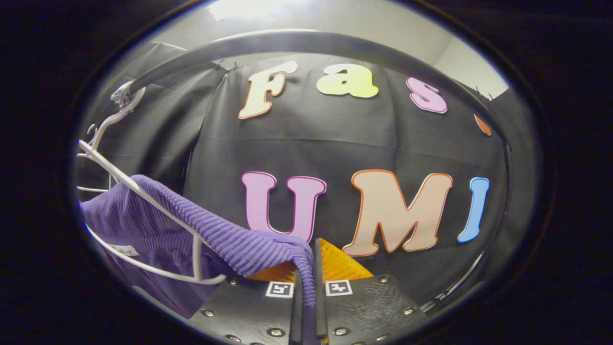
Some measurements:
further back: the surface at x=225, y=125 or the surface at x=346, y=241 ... The surface at x=225, y=125.
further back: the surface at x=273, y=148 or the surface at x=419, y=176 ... The surface at x=273, y=148.
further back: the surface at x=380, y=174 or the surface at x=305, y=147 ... The surface at x=305, y=147.
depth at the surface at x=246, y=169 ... 50.9 centimeters.
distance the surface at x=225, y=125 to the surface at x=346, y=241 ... 69.8 centimeters.
